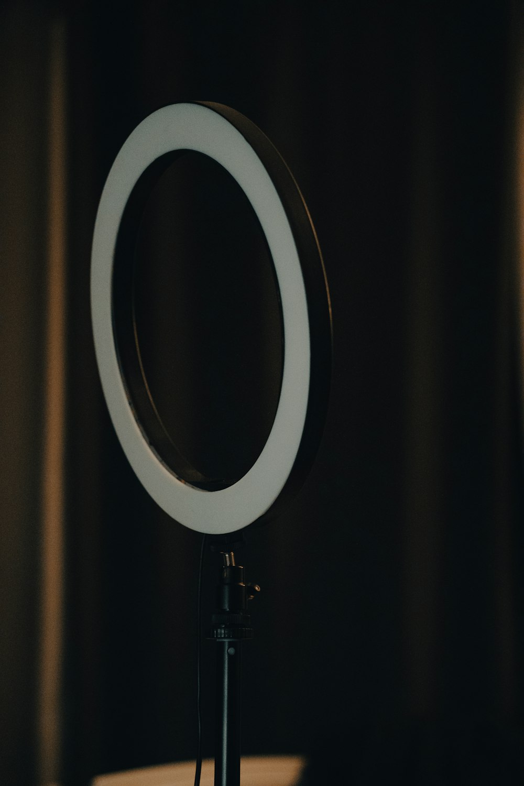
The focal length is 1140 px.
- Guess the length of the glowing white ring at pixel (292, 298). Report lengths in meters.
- 0.261 meters
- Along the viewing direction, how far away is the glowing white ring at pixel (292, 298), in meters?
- 0.651 meters
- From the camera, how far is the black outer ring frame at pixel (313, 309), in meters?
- 0.644 meters
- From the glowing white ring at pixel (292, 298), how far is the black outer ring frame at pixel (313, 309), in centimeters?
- 1.5 centimeters
